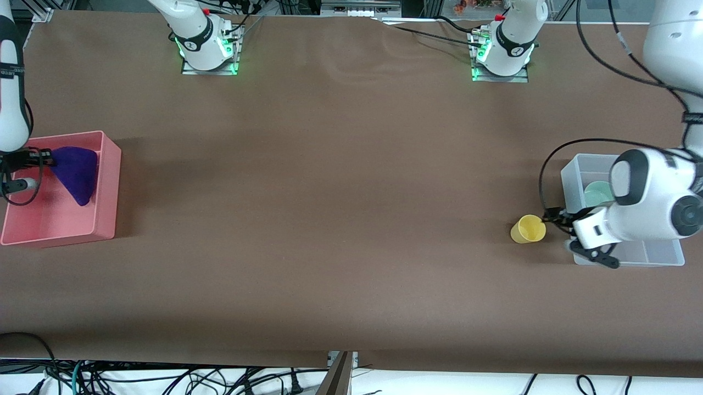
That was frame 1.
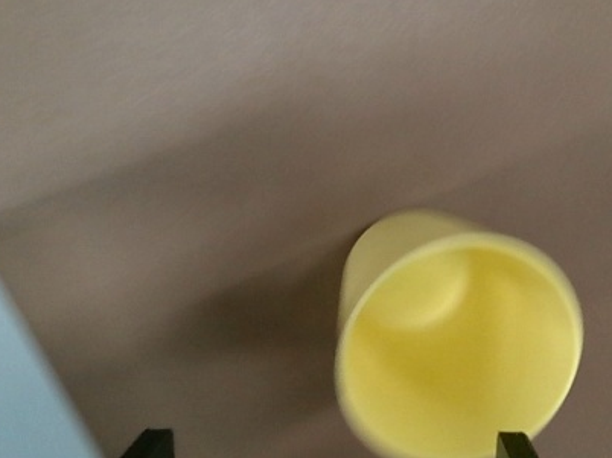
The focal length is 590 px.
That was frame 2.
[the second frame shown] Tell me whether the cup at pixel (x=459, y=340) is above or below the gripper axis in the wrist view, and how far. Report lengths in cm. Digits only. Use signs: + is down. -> -0.6
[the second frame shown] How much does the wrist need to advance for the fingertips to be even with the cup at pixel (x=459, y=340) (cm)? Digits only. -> 8.4
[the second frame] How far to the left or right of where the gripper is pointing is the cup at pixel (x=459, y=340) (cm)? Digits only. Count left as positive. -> -4.6
